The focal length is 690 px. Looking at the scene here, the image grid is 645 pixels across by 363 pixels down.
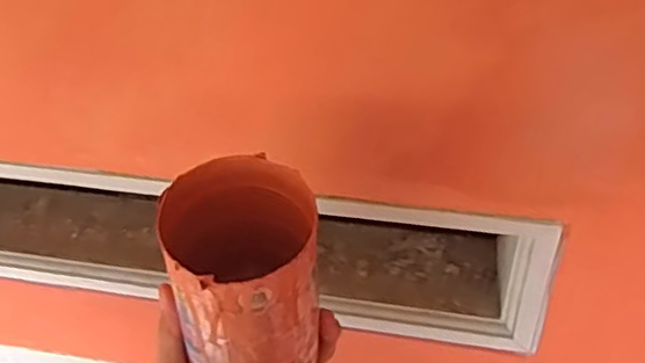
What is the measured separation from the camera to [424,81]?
43.7cm

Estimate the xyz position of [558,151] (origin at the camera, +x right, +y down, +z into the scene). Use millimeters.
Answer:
(151, -22, 463)

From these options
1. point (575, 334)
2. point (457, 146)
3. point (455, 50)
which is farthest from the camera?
point (575, 334)

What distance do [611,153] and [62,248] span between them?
49.1 centimetres

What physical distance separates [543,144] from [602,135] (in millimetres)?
36

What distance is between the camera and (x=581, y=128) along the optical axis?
44.9 centimetres

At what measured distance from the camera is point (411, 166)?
0.49m

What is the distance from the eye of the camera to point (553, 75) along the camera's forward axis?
16.81 inches

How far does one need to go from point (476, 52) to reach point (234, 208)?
0.17 m

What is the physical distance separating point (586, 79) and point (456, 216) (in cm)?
14.4

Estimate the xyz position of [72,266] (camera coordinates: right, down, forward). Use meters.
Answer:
(-0.243, 0.080, 0.663)

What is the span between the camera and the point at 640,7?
39.1 cm

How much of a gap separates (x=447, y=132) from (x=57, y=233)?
1.345 feet

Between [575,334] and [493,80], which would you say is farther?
[575,334]

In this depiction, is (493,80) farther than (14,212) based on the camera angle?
No

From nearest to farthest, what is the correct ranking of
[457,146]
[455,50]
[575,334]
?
[455,50] < [457,146] < [575,334]

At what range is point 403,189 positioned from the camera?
0.51m

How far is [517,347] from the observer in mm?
605

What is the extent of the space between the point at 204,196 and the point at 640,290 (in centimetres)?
38.5

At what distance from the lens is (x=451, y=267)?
2.102 ft

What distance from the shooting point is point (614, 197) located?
0.50 metres

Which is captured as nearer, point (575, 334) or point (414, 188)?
point (414, 188)

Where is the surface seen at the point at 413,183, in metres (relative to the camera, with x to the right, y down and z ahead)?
(0.064, 0.000, 0.504)
